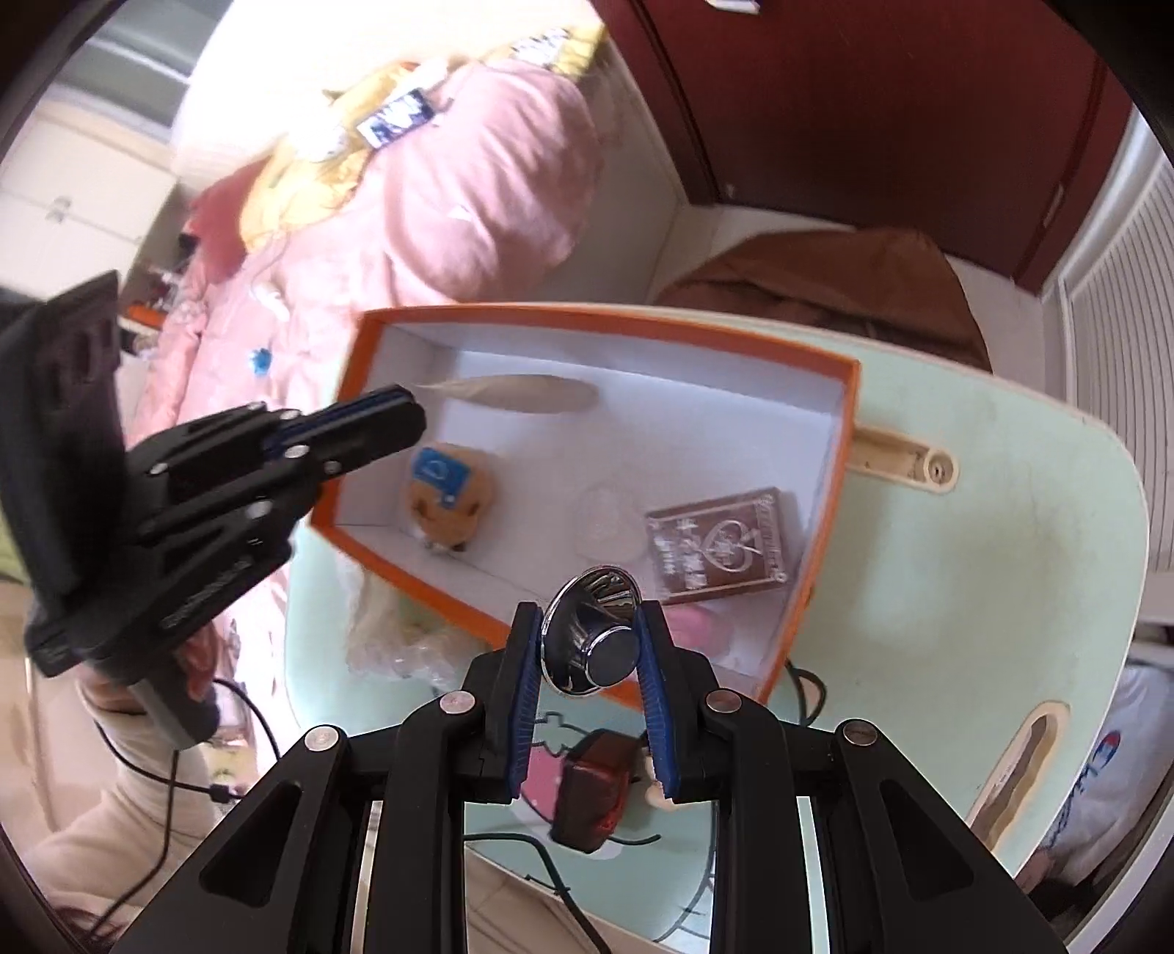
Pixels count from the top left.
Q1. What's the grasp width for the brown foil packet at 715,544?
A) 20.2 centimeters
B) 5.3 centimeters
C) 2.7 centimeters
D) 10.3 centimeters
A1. B

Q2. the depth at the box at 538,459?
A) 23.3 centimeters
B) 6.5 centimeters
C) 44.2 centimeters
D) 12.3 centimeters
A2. A

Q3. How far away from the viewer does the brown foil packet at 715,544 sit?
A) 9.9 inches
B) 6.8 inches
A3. B

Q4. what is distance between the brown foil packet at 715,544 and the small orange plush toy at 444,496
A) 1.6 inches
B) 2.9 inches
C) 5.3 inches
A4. C

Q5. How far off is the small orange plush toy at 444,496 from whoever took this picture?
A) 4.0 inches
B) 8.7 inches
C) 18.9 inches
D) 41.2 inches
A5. B

